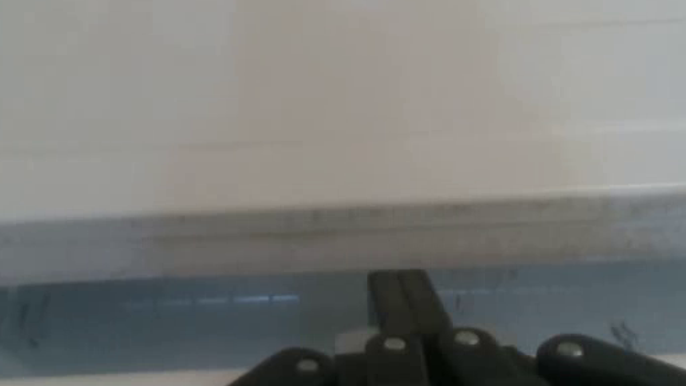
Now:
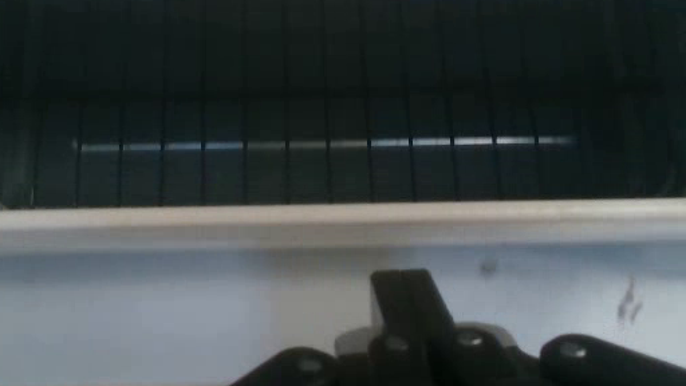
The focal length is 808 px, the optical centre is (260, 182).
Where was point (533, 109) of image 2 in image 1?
hidden
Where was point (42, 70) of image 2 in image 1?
hidden
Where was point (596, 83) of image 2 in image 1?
hidden
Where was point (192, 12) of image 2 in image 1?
hidden
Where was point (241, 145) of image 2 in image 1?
[268, 294]
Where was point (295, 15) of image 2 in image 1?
hidden
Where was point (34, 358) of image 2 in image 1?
out of view
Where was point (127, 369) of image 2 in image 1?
out of view
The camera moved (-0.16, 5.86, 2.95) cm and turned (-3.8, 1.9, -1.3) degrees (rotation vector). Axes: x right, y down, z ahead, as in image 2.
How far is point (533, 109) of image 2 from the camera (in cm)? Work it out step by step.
Same point in image 1: hidden, so can't triangulate
Depth ~ 48.6 cm
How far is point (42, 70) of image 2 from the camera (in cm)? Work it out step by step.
Same point in image 1: hidden, so can't triangulate
Depth ~ 46.9 cm
